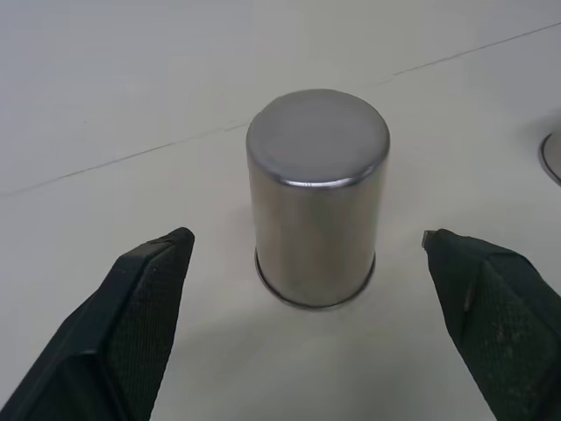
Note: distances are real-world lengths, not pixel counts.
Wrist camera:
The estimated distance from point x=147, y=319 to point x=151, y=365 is 1 cm.
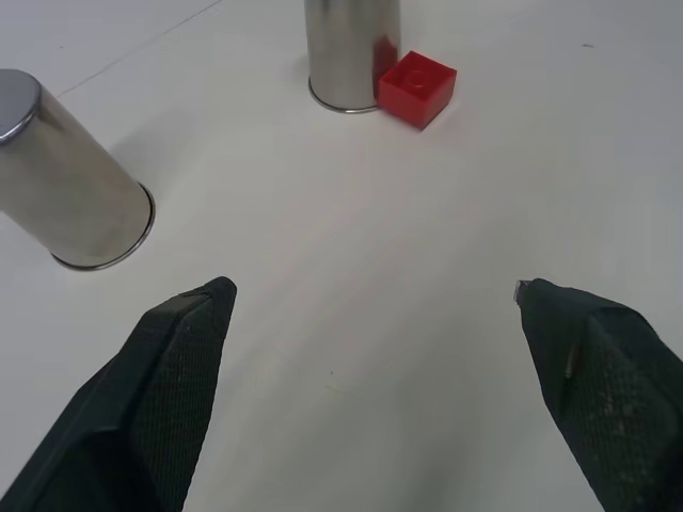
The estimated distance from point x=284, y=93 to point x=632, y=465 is 26 cm.
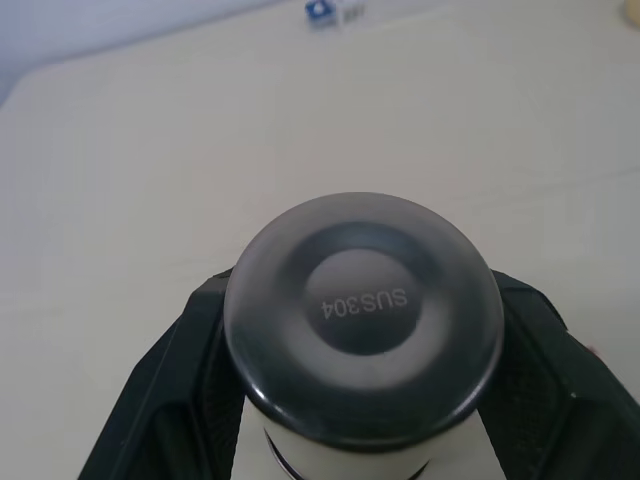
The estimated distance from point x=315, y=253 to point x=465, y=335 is 3 cm.
